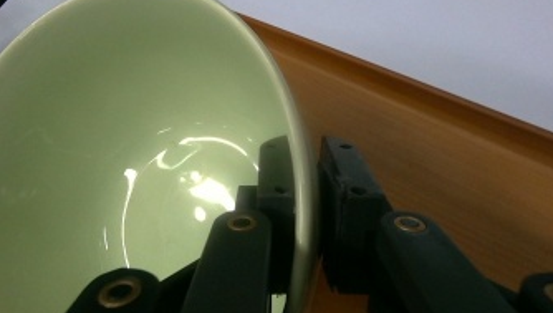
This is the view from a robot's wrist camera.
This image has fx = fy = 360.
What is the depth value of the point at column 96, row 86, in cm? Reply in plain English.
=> The estimated depth of the point at column 96, row 86 from the camera is 14.4 cm.
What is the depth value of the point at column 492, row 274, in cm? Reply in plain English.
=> The estimated depth of the point at column 492, row 274 from the camera is 12.7 cm.
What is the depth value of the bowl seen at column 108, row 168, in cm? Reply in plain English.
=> The estimated depth of the bowl seen at column 108, row 168 from the camera is 16.6 cm.
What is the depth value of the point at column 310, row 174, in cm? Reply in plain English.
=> The estimated depth of the point at column 310, row 174 from the camera is 7.7 cm.
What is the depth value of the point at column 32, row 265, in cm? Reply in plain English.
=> The estimated depth of the point at column 32, row 265 from the camera is 14.2 cm.
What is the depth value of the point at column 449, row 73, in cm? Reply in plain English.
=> The estimated depth of the point at column 449, row 73 from the camera is 16.3 cm.
